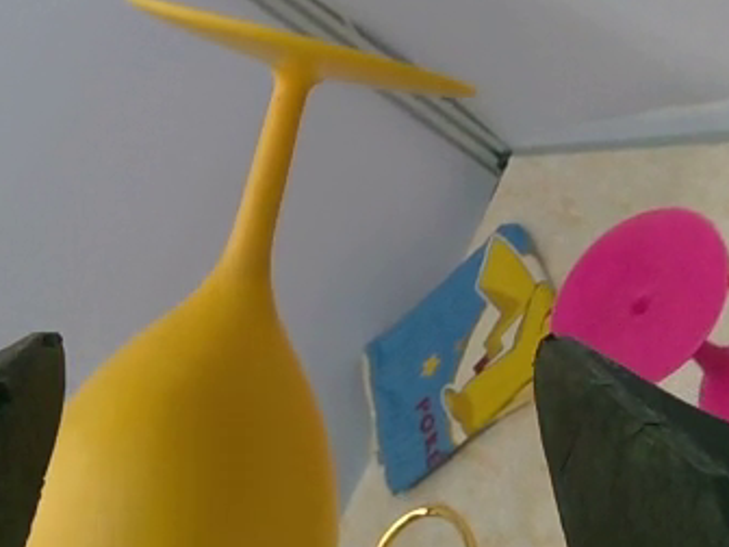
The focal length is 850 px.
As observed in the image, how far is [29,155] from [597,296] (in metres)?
0.624

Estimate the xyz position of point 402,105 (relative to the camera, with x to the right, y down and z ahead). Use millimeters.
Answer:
(43, -195, 977)

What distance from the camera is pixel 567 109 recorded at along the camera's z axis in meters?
0.882

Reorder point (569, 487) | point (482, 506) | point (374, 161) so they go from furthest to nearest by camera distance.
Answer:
point (374, 161)
point (482, 506)
point (569, 487)

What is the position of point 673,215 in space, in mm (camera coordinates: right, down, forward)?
(114, -22, 319)

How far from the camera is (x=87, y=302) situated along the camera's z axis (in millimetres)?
829

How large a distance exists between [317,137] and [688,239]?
0.657 metres

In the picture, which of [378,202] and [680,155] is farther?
[378,202]

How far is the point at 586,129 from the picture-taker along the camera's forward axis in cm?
87.8

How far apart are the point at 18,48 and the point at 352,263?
1.363ft

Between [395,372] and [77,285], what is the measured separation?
1.114ft

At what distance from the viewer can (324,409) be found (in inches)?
37.73

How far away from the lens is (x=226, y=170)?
34.77 inches

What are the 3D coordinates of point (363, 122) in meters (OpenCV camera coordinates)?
(-0.002, -0.170, 0.953)

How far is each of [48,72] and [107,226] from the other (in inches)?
6.24

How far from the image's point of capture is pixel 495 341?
0.812 m

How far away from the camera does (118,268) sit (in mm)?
840

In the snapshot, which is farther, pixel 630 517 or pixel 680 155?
pixel 680 155

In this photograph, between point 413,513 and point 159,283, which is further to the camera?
point 159,283

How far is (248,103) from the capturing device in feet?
2.913

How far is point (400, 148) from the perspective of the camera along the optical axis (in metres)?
0.977

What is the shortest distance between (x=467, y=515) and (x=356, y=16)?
0.513m

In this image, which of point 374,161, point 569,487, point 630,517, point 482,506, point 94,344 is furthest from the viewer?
point 374,161
